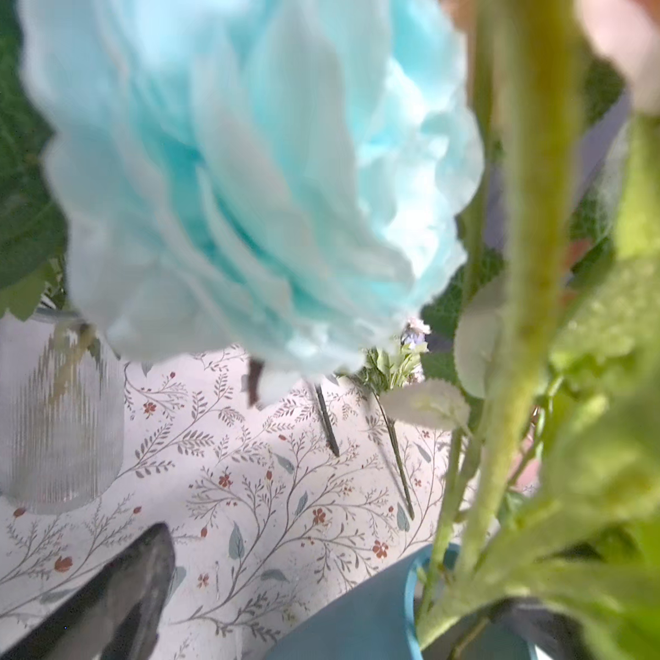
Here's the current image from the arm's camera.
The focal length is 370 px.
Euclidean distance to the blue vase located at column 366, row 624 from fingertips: 0.12 meters
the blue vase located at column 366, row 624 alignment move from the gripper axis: 0.01 meters right, 0.12 meters down
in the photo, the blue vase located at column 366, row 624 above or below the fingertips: below
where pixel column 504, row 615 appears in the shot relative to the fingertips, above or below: below
